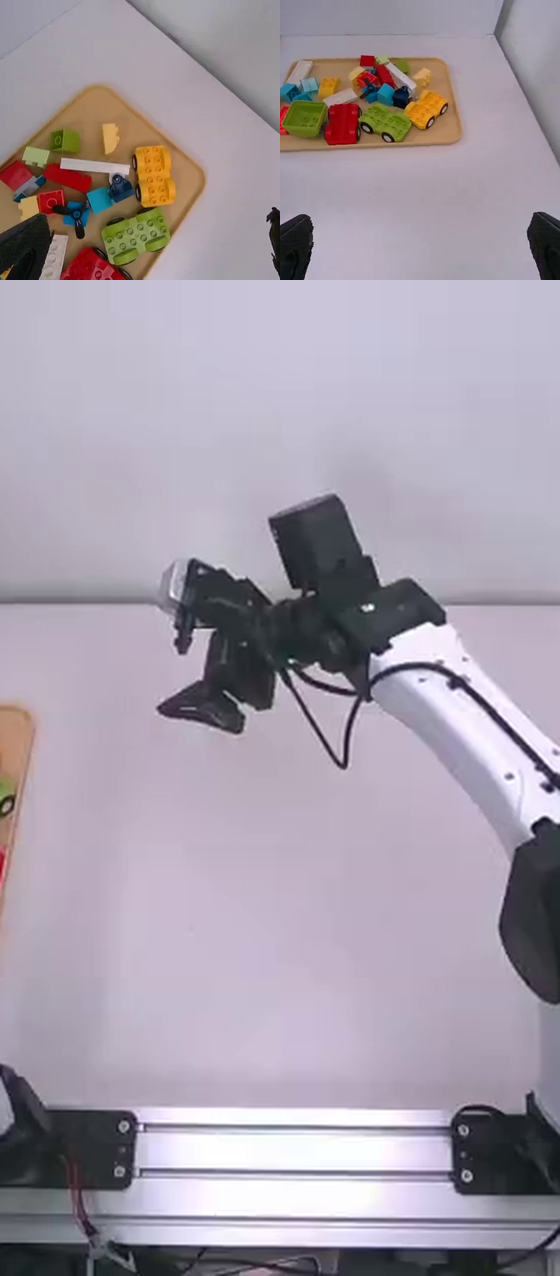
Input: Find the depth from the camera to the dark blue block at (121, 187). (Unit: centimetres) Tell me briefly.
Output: It's about 34 centimeters away.
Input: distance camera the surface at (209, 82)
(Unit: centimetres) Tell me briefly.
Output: It's roughly 46 centimeters from the lens.
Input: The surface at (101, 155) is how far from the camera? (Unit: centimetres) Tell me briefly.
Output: It's 38 centimeters away.
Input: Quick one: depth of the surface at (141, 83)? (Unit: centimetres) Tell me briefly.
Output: Depth: 43 centimeters.
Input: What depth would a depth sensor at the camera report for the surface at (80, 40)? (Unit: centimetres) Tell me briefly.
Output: The camera is 43 centimeters from the surface at (80, 40).
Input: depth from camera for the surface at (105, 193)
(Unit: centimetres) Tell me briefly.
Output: About 34 centimeters from the camera.
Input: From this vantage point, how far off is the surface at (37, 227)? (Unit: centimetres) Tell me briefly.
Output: Approximately 9 centimeters.
